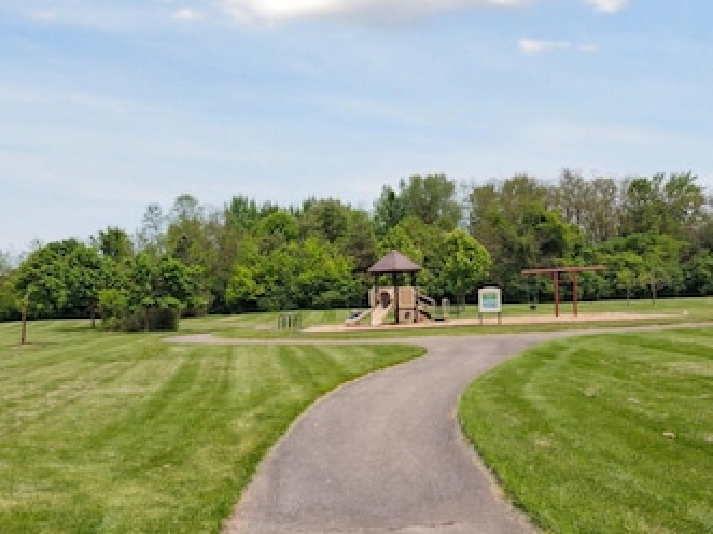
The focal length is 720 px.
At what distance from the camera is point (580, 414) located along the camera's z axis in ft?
38.5

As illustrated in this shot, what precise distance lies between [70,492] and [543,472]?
5.60 metres

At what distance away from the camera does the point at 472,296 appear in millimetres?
66523

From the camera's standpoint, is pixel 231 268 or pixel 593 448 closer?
pixel 593 448

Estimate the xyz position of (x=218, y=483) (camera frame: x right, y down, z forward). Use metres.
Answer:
(-1.69, 2.65, 8.55)

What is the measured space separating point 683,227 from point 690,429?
7265cm

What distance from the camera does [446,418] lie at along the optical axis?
12.0 metres

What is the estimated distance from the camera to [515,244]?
69.2 m

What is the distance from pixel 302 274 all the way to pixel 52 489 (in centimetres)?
5376

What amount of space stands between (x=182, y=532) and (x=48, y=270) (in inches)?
1916

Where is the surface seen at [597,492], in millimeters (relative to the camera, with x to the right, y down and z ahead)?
(2596, 2433, 7672)

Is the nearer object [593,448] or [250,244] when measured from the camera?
[593,448]

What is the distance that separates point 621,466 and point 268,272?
185ft

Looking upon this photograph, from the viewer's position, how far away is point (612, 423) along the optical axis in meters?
11.0

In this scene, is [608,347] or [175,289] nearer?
[608,347]

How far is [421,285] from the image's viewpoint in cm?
6019

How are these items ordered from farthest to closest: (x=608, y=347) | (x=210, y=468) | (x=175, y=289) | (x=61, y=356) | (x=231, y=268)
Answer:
(x=231, y=268) → (x=175, y=289) → (x=61, y=356) → (x=608, y=347) → (x=210, y=468)

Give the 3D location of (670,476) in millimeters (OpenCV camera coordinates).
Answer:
(3549, 2382, 8086)

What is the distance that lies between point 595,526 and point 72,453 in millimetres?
7599

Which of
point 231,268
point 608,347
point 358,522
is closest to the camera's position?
point 358,522

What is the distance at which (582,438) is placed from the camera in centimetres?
1008

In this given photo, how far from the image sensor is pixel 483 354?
68.7 feet

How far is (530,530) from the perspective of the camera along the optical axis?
6.76m
